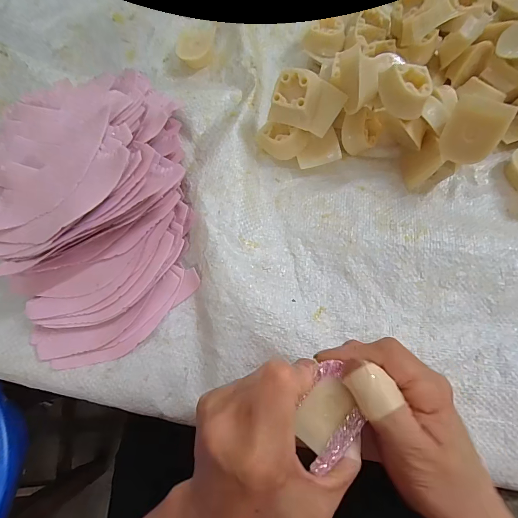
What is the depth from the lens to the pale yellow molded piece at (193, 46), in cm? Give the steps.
Opposite edges: (196, 28), (196, 69)
Physical size parallel to the image plane: about 4.4 cm
Apparent size = 69 - 28 = 41 px
Focal length: about 320 px
Depth = focal length * physical size / apparent size = 320 * 4.4 / 41 = 34.3 cm
